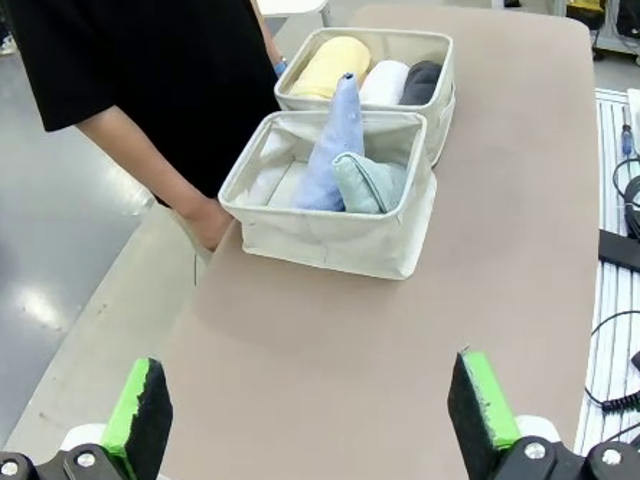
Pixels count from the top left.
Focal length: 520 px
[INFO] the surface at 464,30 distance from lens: 114.4 centimeters.
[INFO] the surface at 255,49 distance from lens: 86.9 centimeters.
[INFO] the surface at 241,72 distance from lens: 85.2 centimeters.
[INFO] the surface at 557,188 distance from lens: 80.5 centimeters.
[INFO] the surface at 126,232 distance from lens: 229.0 centimeters.
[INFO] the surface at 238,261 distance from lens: 83.4 centimeters.
